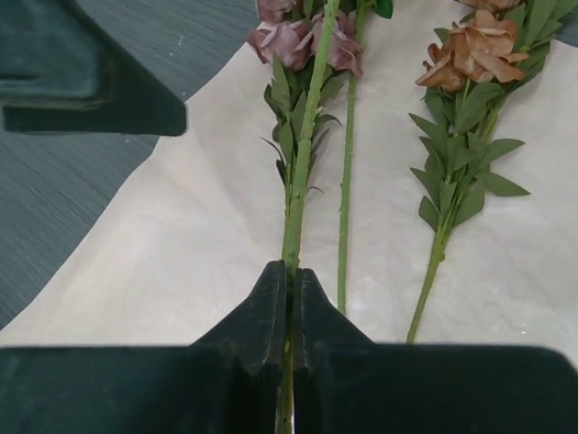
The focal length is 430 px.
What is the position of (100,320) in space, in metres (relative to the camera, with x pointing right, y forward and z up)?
(-0.160, 0.365, -0.088)

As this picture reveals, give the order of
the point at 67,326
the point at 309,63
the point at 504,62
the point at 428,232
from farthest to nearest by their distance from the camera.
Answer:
1. the point at 67,326
2. the point at 309,63
3. the point at 428,232
4. the point at 504,62

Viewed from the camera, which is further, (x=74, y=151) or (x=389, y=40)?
(x=74, y=151)

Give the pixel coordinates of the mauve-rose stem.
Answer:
(308, 151)

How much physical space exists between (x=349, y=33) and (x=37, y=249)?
34.8 centimetres

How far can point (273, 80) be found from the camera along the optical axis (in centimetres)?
34.6

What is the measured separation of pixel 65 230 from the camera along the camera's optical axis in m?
0.414

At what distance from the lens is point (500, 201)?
29.3 centimetres

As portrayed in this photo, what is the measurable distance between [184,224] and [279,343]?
0.983ft

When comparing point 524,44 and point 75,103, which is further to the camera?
point 524,44

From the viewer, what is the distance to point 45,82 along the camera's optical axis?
100mm

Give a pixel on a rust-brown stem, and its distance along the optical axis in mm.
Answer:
(462, 63), 271 mm

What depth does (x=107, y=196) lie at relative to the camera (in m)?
0.410

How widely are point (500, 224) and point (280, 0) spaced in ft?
0.851

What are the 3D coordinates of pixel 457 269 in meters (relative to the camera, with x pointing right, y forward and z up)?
(0.114, 0.287, -0.036)

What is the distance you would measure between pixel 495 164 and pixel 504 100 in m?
0.044

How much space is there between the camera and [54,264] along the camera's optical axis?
1.329ft

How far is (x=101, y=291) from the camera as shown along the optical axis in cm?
37.4

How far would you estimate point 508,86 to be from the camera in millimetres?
279
